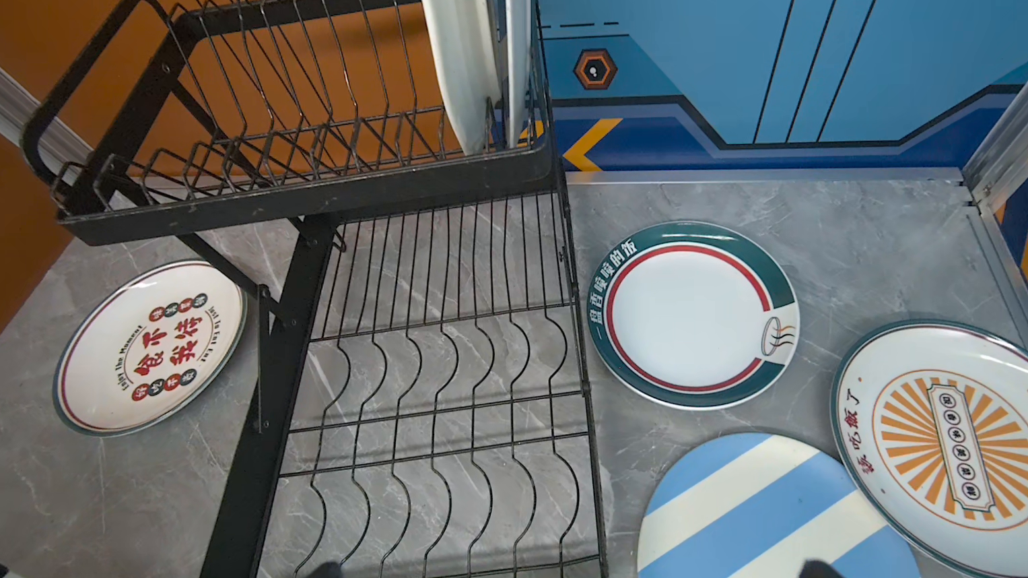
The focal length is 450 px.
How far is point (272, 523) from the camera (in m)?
0.400
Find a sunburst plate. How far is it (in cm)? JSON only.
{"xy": [975, 451], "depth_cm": 36.7}
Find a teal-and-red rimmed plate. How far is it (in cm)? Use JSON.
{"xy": [691, 315], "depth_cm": 45.3}
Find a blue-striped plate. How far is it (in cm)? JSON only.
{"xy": [765, 564], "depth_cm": 34.6}
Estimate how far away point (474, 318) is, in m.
0.470
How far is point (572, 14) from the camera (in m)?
0.450
